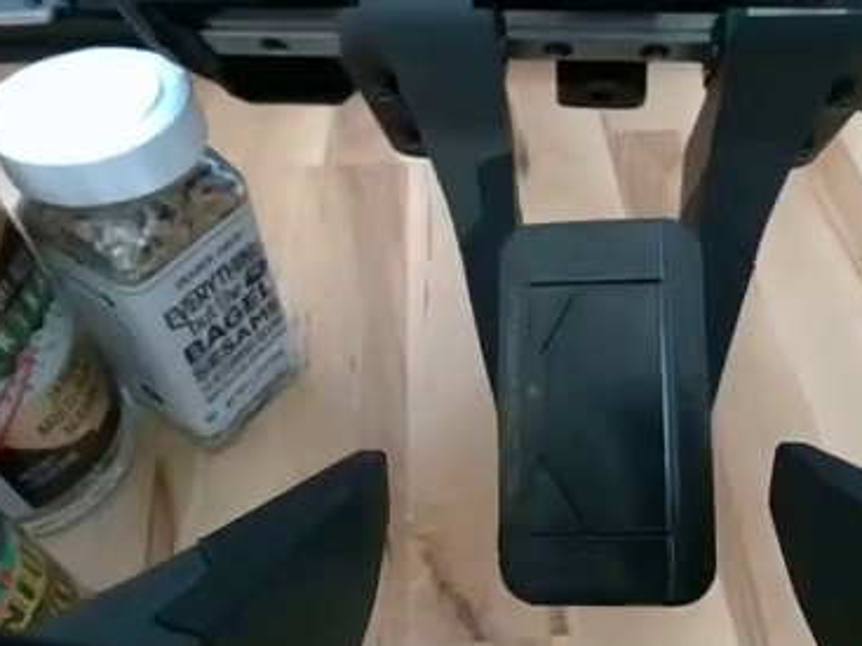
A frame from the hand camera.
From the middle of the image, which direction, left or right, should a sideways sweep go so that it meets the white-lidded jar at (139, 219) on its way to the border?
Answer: left
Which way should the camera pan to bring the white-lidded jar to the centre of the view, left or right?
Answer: left
